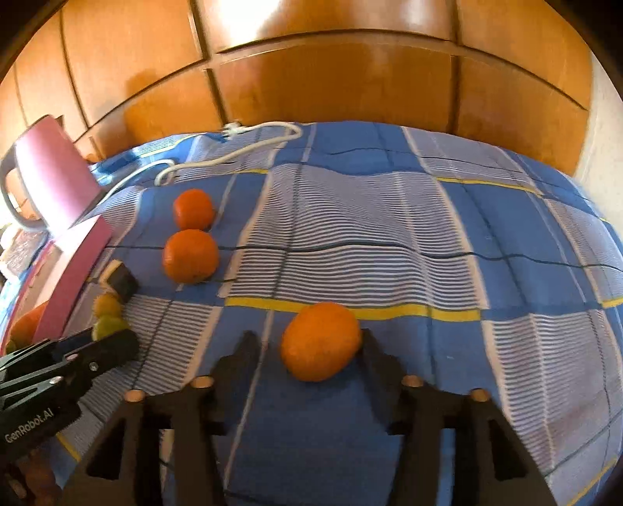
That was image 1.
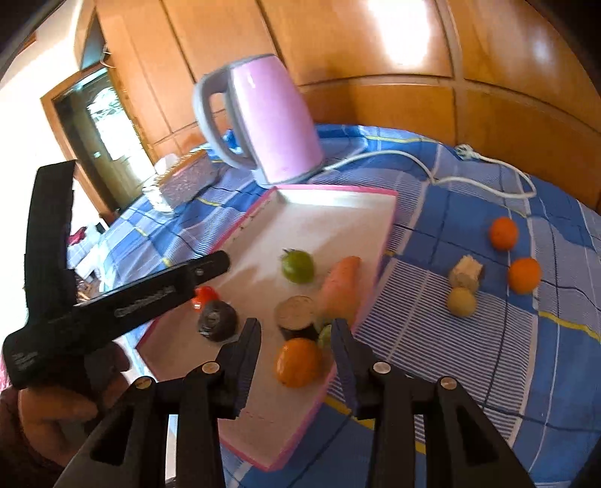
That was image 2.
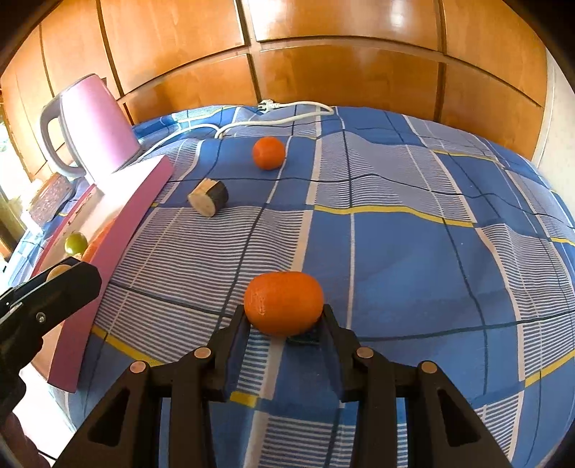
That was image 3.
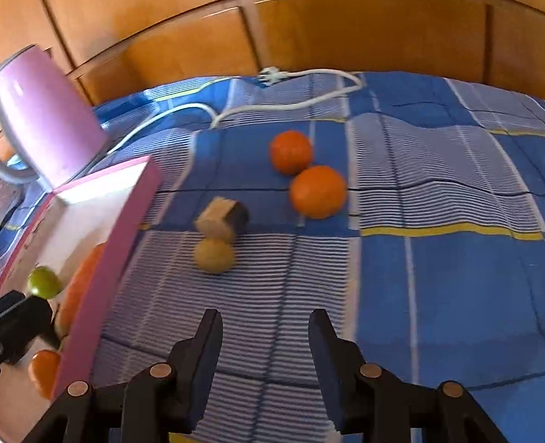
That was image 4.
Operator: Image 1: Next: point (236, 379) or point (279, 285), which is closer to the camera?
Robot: point (236, 379)
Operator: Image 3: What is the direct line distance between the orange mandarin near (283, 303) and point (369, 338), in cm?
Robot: 5.7 centimeters
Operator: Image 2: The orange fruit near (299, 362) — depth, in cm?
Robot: 14.6 centimeters
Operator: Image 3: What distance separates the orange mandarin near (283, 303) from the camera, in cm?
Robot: 9.8 centimeters
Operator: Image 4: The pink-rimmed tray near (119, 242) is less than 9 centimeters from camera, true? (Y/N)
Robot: N
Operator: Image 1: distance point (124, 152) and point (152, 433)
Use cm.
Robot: 55.0 centimeters
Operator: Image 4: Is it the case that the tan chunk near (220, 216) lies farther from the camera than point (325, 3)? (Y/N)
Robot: N
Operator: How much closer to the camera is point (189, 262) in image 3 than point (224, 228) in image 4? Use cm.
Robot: 2.6 centimeters
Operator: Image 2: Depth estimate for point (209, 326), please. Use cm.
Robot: 19.7 centimeters
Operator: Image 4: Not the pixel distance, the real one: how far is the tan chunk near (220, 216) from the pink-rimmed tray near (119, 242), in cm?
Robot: 9.2 centimeters
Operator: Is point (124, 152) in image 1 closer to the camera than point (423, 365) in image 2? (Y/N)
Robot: N
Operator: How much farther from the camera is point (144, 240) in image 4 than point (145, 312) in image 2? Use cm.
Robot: 14.5 centimeters
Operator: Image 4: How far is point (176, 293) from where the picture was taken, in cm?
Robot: 18.6 centimeters
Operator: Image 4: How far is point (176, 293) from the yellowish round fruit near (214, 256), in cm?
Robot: 4.0 centimeters
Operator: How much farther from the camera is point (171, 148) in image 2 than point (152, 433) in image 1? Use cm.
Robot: 92.9 centimeters
